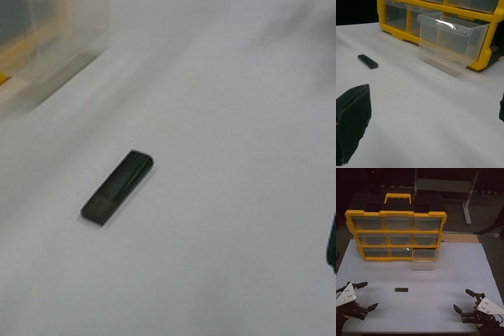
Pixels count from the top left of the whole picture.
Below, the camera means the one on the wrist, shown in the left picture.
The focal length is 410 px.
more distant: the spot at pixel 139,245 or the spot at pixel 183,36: The spot at pixel 183,36
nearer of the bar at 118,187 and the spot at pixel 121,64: The bar at 118,187
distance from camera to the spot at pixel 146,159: 27 cm
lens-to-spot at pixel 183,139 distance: 30 cm
